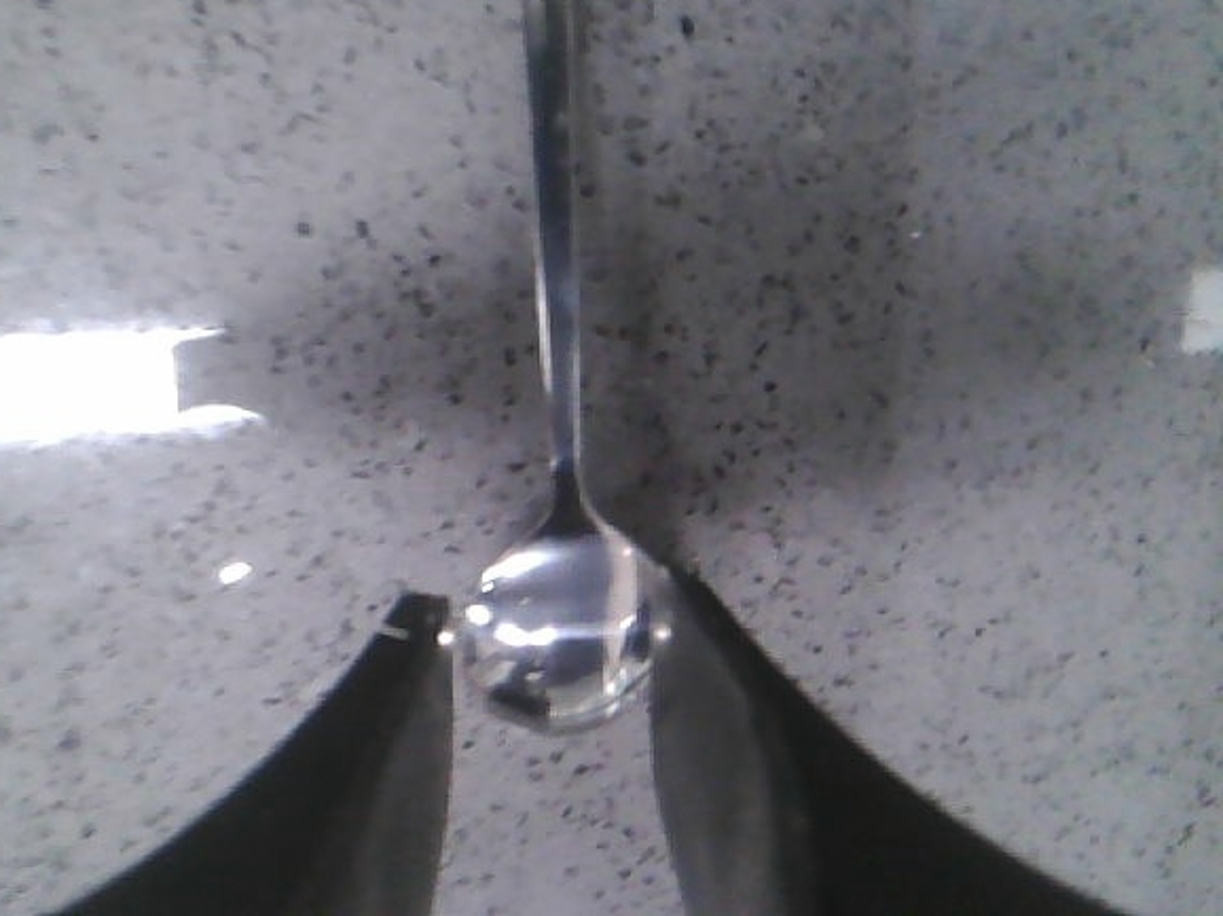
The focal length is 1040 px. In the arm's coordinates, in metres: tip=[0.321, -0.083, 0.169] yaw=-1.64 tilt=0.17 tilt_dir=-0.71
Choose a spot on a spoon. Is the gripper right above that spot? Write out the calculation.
Spoon: pixel (557, 618)
Where the gripper would land: (525, 492)
Error right in the image ≈ 0.005 m
Error up in the image ≈ -0.022 m
Image right, in the arm's axes = (cos(yaw), sin(yaw)) = (cos(-1.64), sin(-1.64)) = (-0.069, -0.998)
Image up, in the arm's axes = (-sin(yaw), cos(yaw)) = (0.998, -0.069)
Move = error right × image right + error up × image up = 0.005 × (-0.069, -0.998) + (-0.022) × (0.998, -0.069) = (-0.022, -0.003) m
Goal = tip + move = (0.321, -0.083) + (-0.022, -0.003) = (0.299, -0.086) m
Distance to move = √((-0.022)² + (-0.003)²) = 0.022 m
Lined up (within 0.02 m)? 0.022 ≥ 0.02, so no
